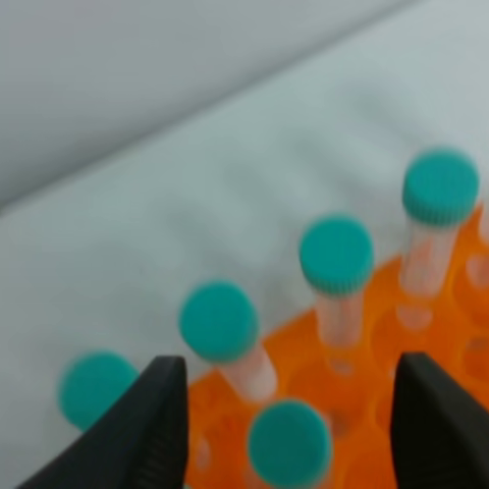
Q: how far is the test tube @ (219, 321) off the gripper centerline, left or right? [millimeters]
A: Left: 17 mm
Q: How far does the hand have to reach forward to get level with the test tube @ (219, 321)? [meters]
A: 0.034 m
